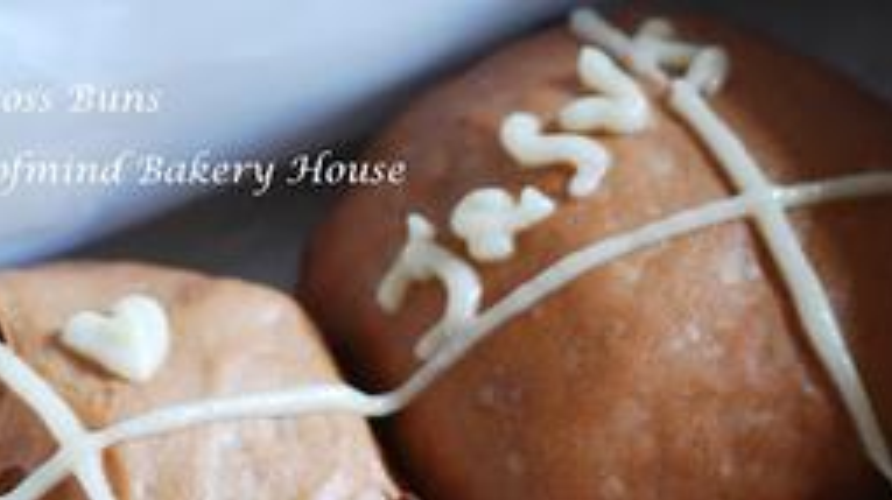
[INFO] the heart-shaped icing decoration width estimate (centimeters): 1.1
